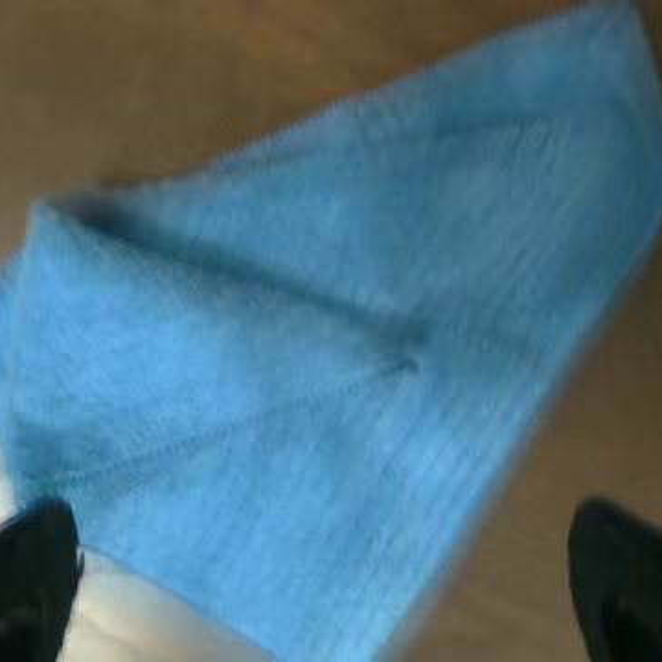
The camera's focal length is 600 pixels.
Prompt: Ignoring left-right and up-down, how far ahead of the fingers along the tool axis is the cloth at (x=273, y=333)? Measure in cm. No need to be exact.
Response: about 14 cm

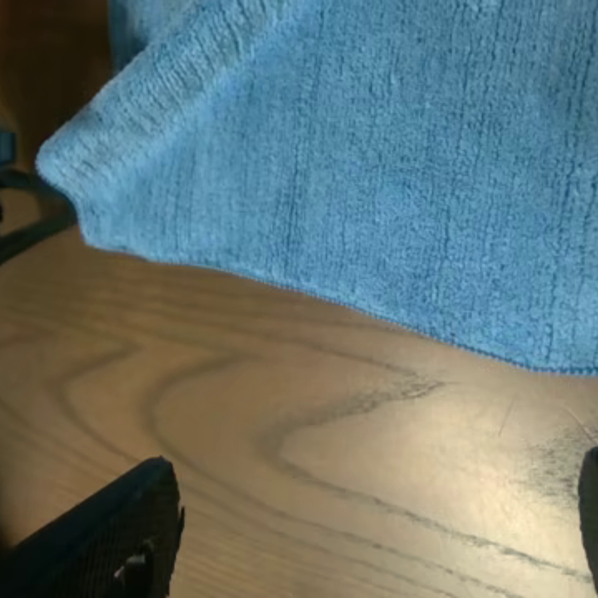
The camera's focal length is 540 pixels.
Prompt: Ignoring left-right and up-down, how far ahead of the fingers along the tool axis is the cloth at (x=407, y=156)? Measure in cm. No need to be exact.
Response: about 14 cm

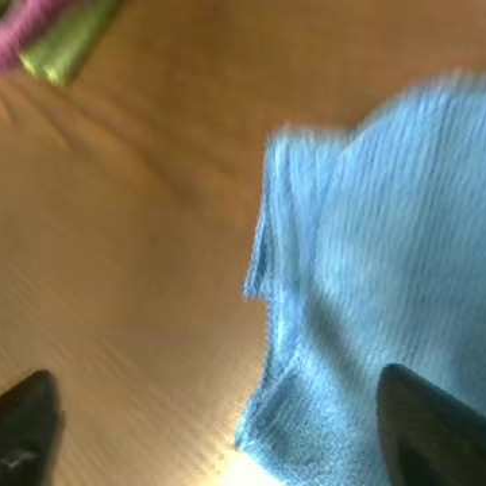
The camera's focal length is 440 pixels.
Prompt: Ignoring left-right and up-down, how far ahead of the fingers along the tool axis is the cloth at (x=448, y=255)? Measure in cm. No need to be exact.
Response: about 4 cm

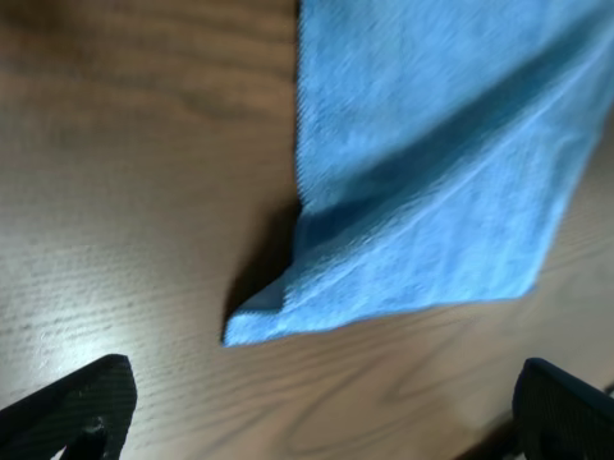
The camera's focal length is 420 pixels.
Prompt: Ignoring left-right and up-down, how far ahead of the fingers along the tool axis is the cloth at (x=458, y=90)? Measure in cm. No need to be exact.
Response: about 19 cm

